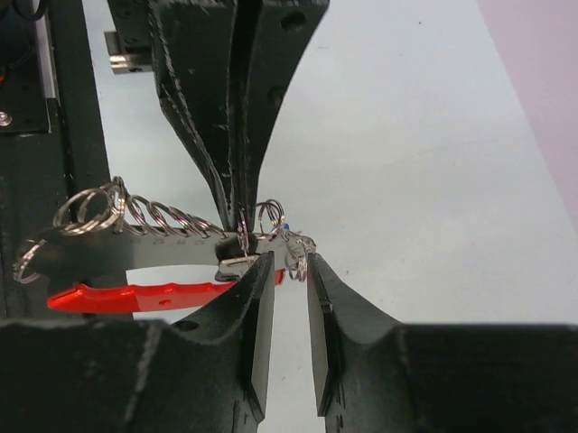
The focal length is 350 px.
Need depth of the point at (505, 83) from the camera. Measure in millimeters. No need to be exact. 654 mm
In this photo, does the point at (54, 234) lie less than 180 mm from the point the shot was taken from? yes
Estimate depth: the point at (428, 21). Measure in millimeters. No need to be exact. 634 mm
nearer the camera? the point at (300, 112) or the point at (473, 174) the point at (300, 112)
